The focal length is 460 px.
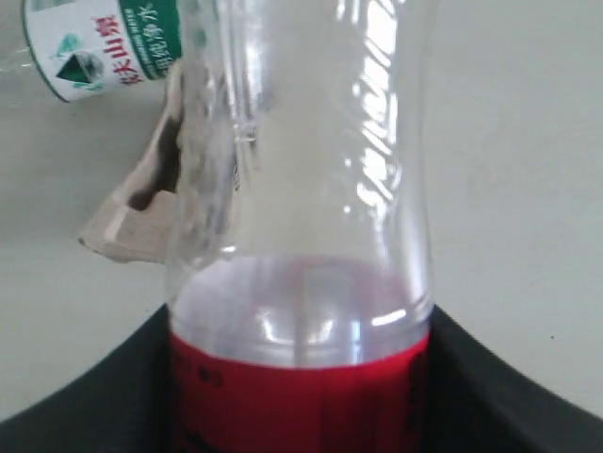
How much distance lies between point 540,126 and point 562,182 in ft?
0.127

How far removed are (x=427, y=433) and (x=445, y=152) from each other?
0.229 metres

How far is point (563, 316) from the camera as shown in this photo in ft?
0.904

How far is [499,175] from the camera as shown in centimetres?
29.7

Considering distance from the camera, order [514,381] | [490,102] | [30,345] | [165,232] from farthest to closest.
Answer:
[490,102], [30,345], [165,232], [514,381]

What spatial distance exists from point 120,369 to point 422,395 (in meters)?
0.060

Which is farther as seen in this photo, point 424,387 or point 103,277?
point 103,277

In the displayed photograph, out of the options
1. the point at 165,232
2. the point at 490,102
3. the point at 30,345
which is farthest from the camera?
the point at 490,102

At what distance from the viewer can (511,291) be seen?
0.280 metres

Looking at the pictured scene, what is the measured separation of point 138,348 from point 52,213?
24.4 centimetres

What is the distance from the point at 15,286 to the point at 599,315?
35.1 cm

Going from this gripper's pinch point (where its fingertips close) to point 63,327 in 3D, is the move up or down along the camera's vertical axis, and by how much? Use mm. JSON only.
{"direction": "down", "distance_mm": 40}

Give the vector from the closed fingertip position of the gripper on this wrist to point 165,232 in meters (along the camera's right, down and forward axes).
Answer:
(-0.070, -0.019, 0.124)

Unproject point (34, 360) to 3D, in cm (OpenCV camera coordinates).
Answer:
(-15.7, 9.0, 27.7)

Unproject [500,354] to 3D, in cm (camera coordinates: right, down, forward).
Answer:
(11.6, 8.5, 27.1)

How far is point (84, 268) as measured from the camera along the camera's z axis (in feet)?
0.947

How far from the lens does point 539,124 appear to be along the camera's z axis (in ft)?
0.997

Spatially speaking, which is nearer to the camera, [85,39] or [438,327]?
[438,327]

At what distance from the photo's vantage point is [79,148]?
0.307m

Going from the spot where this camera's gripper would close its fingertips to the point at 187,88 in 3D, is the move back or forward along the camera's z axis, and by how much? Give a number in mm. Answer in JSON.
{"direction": "forward", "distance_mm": 145}

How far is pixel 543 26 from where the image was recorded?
0.320m

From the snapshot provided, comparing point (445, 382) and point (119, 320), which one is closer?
point (445, 382)

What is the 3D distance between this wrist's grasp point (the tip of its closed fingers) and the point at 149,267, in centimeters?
19.2

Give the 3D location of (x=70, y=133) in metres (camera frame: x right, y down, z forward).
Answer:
(-0.152, -0.049, 0.310)

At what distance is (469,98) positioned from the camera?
1.015ft

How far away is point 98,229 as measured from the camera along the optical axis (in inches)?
9.55
